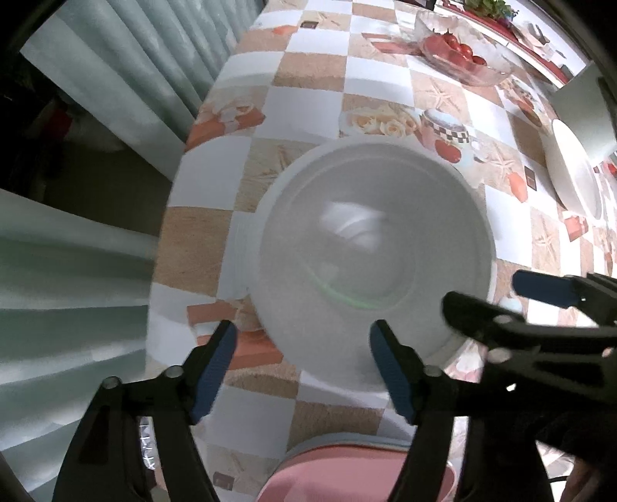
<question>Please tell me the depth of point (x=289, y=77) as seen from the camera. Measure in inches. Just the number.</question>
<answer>6.8</answer>
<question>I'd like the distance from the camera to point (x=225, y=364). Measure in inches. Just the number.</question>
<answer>3.6</answer>
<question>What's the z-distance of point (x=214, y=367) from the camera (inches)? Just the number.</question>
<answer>3.2</answer>
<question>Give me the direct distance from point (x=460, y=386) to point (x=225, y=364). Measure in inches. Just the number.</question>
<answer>3.6</answer>
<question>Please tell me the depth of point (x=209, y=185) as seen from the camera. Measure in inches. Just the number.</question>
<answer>6.5</answer>
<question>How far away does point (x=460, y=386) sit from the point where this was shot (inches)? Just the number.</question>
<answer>2.4</answer>
